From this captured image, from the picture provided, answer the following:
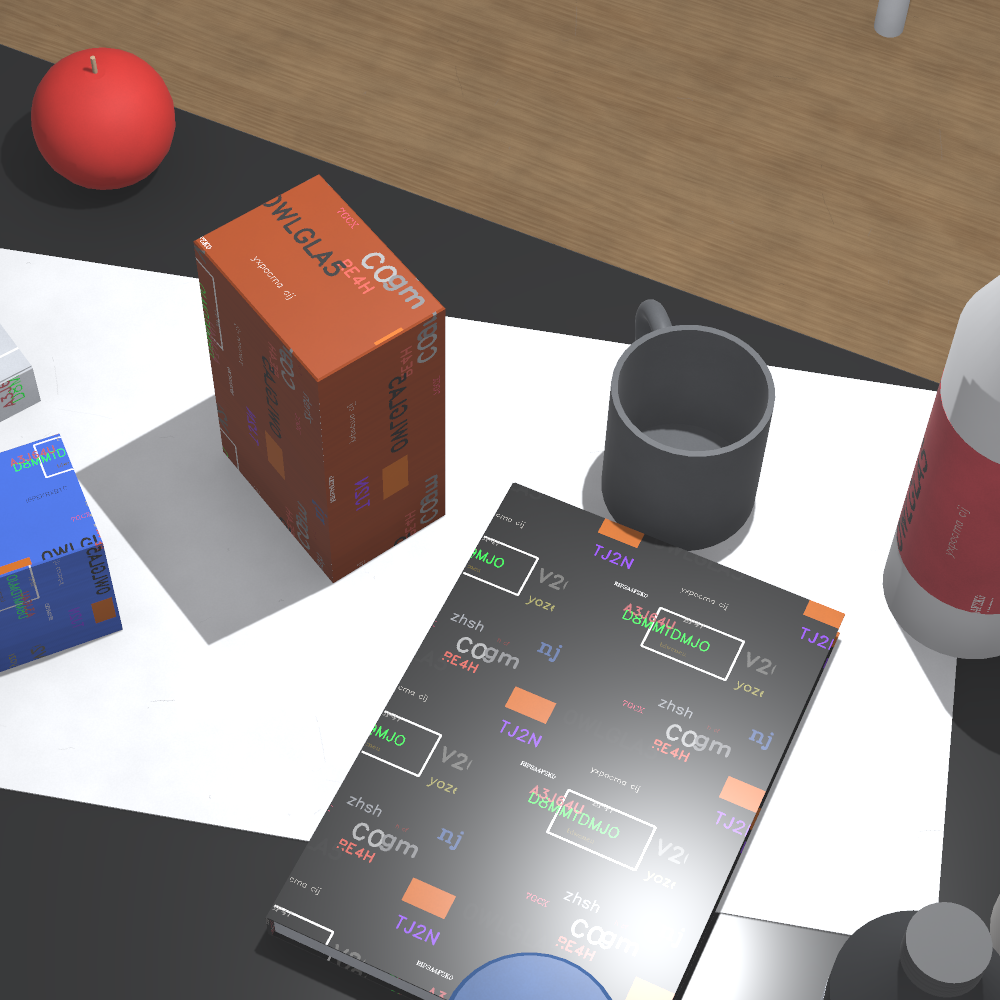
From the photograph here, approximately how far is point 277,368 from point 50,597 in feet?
0.48

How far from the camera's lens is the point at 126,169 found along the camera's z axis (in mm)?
1156

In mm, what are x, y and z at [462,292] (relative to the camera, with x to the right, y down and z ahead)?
(-19, -106, 1157)

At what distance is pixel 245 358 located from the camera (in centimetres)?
99.1

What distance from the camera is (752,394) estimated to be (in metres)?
1.06

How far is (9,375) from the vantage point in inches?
42.77

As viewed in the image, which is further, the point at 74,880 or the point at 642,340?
the point at 642,340

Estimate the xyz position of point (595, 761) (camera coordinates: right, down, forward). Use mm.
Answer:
(42, 114, 988)

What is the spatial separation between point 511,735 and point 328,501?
0.13 metres

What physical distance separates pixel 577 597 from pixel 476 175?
1048 millimetres

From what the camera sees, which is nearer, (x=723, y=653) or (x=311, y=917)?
(x=311, y=917)

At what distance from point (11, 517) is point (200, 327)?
19.2 cm

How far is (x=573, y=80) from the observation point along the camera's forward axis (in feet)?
6.87

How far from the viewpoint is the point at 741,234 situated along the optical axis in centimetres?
199.3

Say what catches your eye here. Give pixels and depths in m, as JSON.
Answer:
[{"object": "box", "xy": [326, 374], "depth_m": 0.928}, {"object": "mug", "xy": [688, 412], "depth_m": 1.099}]

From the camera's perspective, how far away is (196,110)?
2.06 m

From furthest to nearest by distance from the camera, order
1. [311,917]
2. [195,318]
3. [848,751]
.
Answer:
[195,318]
[848,751]
[311,917]

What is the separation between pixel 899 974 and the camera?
80.0cm
